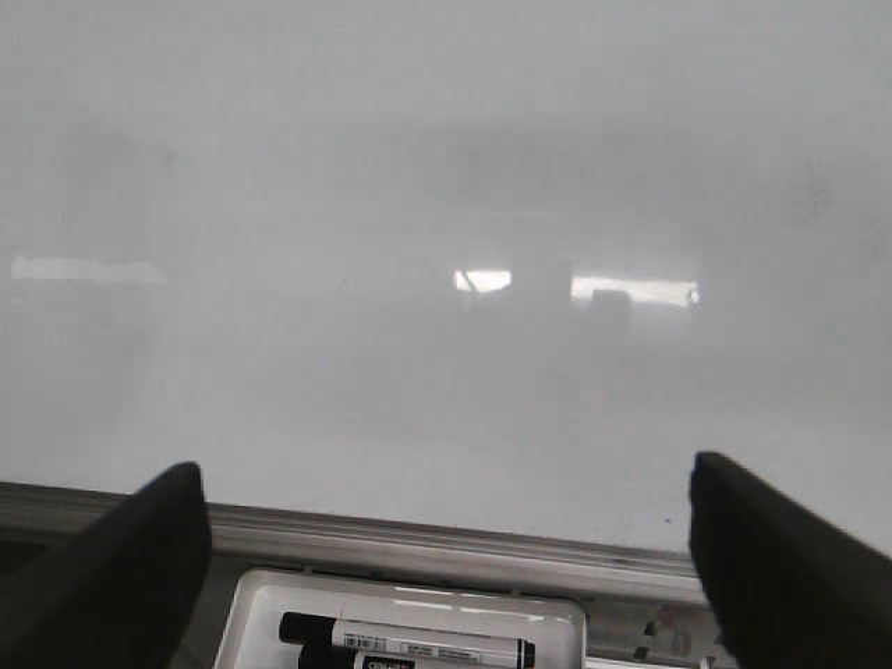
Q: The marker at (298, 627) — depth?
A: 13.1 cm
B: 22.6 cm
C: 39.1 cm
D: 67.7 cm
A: C
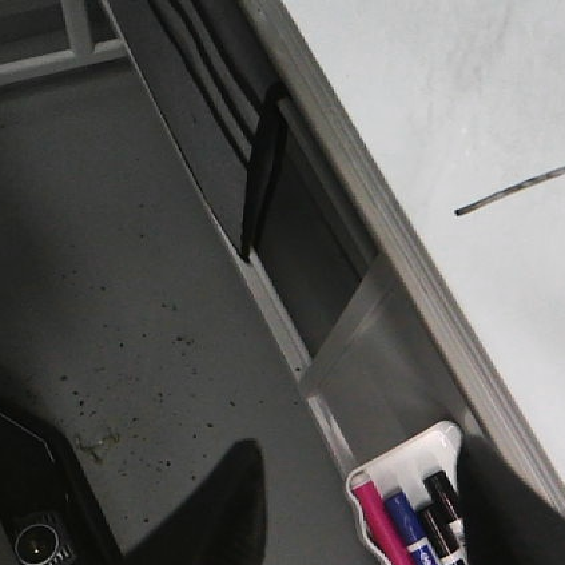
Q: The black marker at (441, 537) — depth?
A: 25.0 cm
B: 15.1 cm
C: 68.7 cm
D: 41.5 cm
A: D
